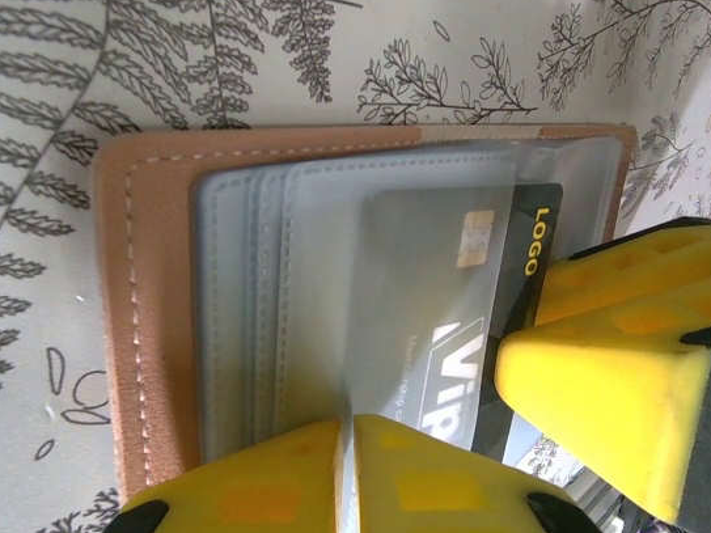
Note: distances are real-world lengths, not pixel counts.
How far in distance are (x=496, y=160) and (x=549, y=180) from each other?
0.024 m

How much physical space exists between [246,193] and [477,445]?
9.3 cm

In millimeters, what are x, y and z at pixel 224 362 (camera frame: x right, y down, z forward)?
(-20, 15, 78)

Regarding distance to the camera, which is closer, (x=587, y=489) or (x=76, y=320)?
(x=76, y=320)

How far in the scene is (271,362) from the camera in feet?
0.272

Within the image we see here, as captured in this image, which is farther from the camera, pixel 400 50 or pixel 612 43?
pixel 612 43

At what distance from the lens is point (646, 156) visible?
18.8cm

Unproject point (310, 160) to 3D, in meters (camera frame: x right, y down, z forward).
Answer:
(-0.007, -0.016, 0.079)

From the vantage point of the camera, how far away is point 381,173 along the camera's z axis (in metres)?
0.087

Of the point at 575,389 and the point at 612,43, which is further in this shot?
the point at 612,43

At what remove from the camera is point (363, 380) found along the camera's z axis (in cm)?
9.7

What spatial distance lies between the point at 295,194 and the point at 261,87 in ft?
0.054

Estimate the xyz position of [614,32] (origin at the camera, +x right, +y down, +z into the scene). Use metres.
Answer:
(0.073, -0.066, 0.143)

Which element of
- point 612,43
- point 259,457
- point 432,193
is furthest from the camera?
point 612,43

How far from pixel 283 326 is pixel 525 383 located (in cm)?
6.0

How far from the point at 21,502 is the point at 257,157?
0.190ft

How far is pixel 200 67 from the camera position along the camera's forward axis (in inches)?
2.65

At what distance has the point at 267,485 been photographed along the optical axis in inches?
2.75

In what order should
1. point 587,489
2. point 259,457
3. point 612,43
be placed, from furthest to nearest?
point 587,489 > point 612,43 > point 259,457

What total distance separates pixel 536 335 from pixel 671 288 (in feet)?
0.097

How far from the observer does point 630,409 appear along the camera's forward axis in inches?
3.76

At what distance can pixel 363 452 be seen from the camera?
0.250 ft

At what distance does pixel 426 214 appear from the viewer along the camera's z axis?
0.096 m
